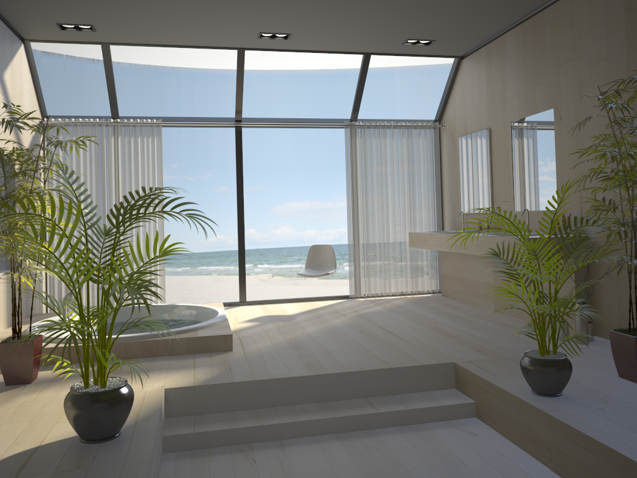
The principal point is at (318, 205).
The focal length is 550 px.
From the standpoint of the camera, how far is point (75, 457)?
7.55ft

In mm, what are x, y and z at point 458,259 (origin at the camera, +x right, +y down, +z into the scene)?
(1565, 597, 6172)

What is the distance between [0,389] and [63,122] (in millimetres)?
3304

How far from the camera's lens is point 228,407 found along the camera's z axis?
3.29m

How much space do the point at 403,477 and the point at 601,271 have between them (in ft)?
8.11

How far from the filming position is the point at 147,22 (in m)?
4.91

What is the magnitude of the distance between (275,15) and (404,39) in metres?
1.46

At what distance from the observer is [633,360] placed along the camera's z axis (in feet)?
10.0

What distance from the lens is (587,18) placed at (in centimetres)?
425

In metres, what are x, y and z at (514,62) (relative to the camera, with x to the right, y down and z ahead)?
(1.86, -1.36, 5.24)

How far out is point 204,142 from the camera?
1635cm

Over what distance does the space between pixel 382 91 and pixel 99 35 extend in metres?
12.4

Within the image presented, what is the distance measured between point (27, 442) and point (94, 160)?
393 cm

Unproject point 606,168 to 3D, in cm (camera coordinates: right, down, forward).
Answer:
(162, -21, 310)

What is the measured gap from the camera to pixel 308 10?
186 inches

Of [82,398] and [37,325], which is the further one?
[37,325]

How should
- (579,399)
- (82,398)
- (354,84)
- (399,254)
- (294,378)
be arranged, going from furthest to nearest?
(354,84)
(399,254)
(294,378)
(579,399)
(82,398)

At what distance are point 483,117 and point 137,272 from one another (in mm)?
4436

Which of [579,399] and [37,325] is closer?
[579,399]

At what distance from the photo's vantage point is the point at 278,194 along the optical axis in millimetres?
16702

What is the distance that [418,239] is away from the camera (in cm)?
626

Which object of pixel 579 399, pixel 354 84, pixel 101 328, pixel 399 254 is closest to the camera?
pixel 101 328

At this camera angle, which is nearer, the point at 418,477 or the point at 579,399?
the point at 418,477
